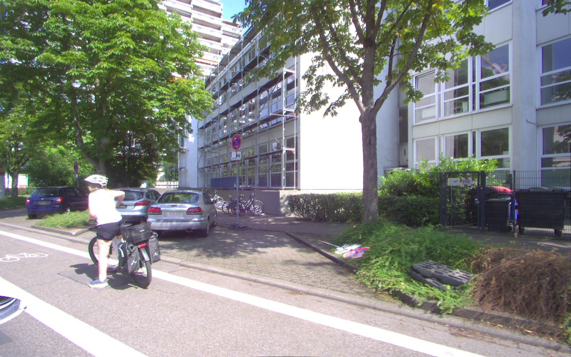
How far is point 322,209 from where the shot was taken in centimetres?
1230

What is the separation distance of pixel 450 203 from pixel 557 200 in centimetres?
282

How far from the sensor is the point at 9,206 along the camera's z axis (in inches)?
794

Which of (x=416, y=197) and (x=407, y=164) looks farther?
(x=407, y=164)

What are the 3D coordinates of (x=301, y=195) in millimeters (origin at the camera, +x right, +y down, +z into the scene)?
(699, 493, 13378)

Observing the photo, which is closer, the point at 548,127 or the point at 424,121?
the point at 548,127

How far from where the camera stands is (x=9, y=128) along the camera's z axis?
18883mm

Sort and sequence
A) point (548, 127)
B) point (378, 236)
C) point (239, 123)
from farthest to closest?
1. point (239, 123)
2. point (548, 127)
3. point (378, 236)

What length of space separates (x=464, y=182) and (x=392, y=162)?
9.90m

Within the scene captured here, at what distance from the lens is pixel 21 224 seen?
38.4 ft

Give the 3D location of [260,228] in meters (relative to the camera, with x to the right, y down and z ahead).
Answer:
(-0.97, 1.62, 11.07)

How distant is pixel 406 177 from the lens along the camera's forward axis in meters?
11.7

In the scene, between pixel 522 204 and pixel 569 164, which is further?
pixel 569 164

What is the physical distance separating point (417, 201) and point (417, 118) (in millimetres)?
9391

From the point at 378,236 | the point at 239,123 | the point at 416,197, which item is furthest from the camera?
the point at 239,123

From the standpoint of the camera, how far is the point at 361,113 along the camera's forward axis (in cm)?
711

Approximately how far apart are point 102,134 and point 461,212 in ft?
50.7

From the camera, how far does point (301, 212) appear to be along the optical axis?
12.9 meters

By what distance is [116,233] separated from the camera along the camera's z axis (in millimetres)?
4628

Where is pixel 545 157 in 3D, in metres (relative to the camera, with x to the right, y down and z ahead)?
(12.14, -1.20, 13.66)

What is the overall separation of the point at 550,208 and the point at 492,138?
10.8 metres

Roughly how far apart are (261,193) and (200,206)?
8.57 metres

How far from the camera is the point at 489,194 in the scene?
1043cm
